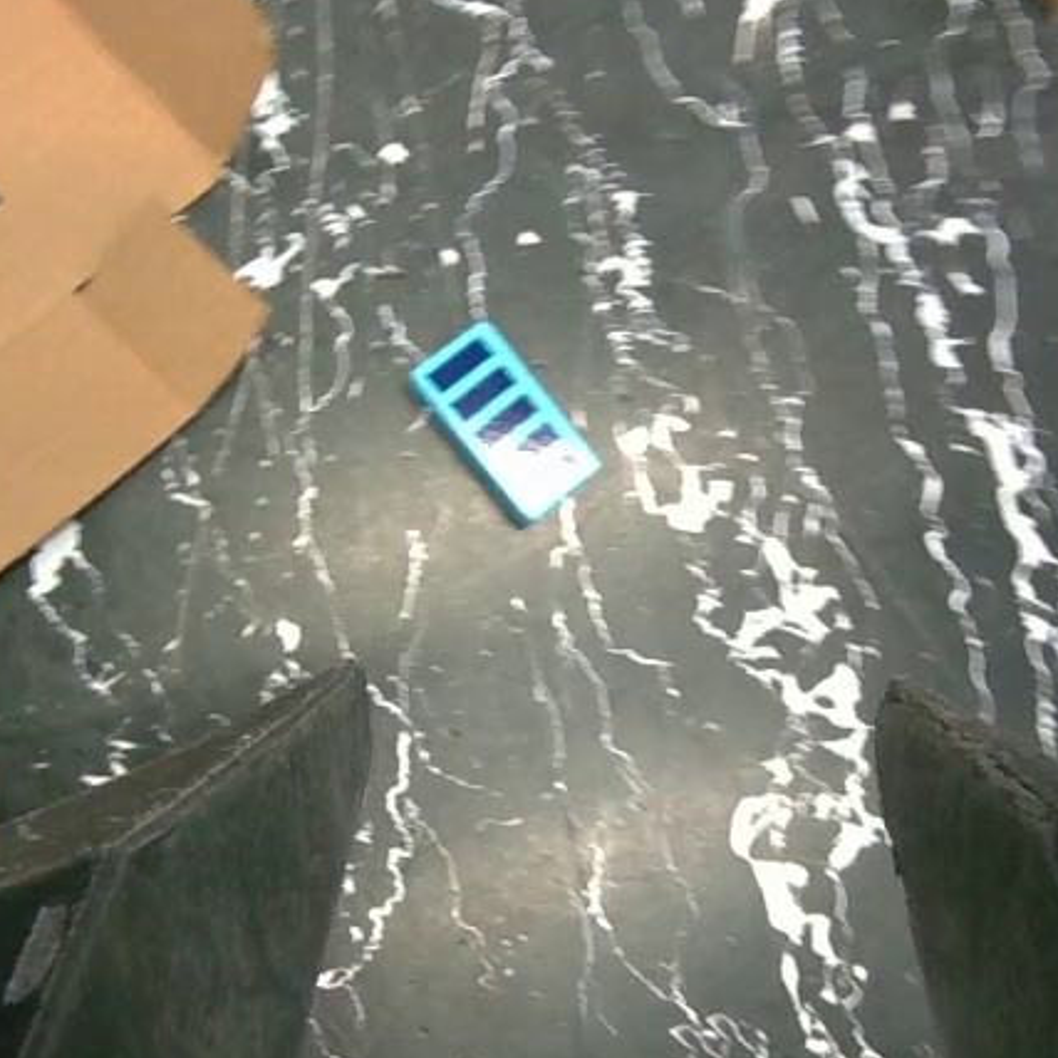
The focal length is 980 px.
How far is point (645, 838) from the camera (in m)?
0.317
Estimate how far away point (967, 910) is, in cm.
10.2
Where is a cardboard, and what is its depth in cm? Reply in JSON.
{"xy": [43, 328], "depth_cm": 27.1}
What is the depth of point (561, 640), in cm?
31.2
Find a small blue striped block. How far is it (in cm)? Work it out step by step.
Position in the image: (494, 410)
Endpoints: (445, 348), (563, 498)
Size in the image = sqrt((563 - 445)**2 + (498 - 348)**2) = 191 px
Actual size ~ 5.7 cm
Depth = focal length * actual size / size in the image = 980 * 5.7 / 191 = 29.2 cm
